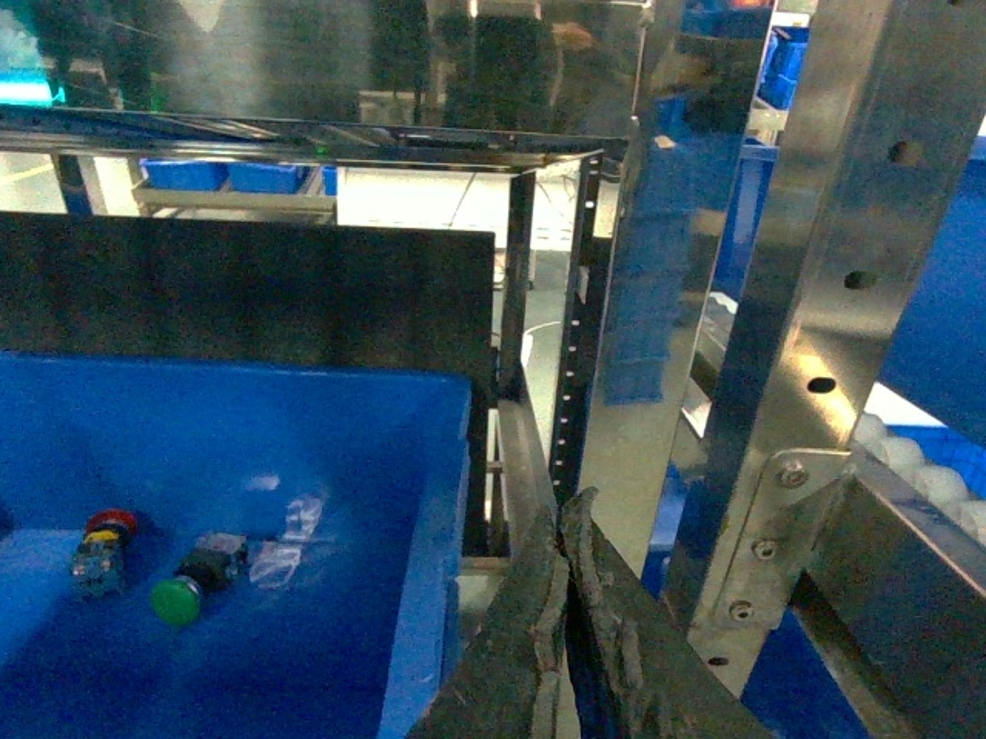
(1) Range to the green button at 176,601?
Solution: 0.45 m
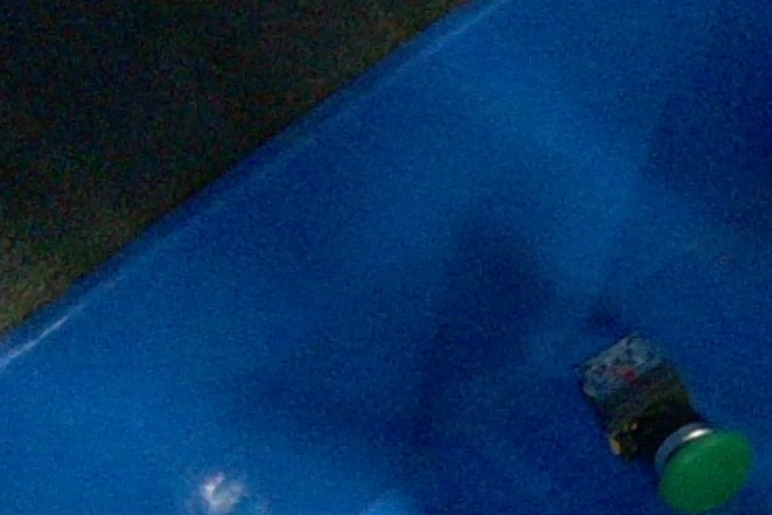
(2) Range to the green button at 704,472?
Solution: 0.32 m
